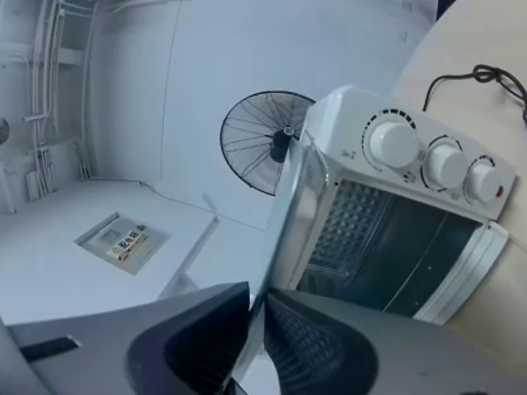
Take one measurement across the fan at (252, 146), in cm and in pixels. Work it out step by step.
Actual size ~ 56.5 cm
Edges: (239, 178), (277, 91)
Apparent size = sqrt((277 - 239)**2 + (178 - 91)**2) = 95 px
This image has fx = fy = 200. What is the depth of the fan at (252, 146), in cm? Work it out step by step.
Distance = focal length * actual size / apparent size = 200 * 56.5 / 95 = 118.9 cm
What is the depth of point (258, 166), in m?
1.200
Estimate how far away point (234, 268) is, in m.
1.303
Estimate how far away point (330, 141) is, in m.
0.160
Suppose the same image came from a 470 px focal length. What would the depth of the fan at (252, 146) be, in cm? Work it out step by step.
Distance = focal length * actual size / apparent size = 470 * 56.5 / 95 = 279.5 cm
